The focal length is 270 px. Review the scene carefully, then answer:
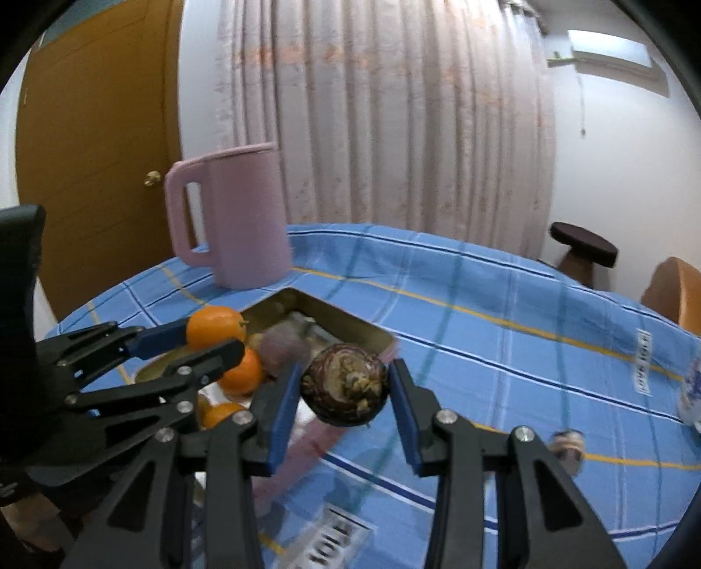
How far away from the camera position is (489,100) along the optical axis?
1095 mm

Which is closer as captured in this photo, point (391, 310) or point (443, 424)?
point (443, 424)

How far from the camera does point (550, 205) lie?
5.766ft

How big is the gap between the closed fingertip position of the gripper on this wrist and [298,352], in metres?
0.102

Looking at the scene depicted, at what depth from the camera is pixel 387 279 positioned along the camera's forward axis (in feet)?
1.251

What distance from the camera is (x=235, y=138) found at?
0.750 m

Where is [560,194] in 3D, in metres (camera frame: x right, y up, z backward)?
(1.927, 0.937, -1.642)

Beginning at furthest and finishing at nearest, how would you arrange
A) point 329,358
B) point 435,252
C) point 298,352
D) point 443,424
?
point 435,252 > point 298,352 > point 329,358 > point 443,424

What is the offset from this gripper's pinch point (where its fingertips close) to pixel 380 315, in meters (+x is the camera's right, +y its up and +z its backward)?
(0.046, 0.018, -0.198)

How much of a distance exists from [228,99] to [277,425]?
3.269 ft

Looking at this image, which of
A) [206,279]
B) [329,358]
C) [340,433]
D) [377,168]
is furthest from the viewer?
[377,168]

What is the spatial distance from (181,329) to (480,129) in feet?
5.541

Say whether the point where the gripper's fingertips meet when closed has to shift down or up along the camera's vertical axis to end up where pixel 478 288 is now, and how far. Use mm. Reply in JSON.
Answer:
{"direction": "up", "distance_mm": 52}

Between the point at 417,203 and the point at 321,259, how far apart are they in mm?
1006

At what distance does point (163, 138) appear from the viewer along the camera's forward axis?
0.709 meters

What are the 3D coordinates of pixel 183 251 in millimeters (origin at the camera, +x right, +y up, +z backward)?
(-234, 71, -342)

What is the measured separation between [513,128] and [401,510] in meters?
2.098

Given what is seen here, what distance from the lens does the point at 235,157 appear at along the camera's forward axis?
0.301 m

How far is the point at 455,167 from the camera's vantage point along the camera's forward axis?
1170mm

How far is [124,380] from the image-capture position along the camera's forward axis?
0.724 ft

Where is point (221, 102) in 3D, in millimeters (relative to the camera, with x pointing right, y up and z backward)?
(-405, 665, -652)

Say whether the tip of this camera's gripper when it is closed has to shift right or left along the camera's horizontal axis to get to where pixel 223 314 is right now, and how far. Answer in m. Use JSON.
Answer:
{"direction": "left", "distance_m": 0.076}

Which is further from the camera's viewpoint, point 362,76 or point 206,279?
point 362,76

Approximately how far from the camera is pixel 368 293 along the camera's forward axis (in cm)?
37.0

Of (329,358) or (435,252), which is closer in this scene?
(329,358)

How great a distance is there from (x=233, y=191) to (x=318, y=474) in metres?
0.347

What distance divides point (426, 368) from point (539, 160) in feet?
7.438
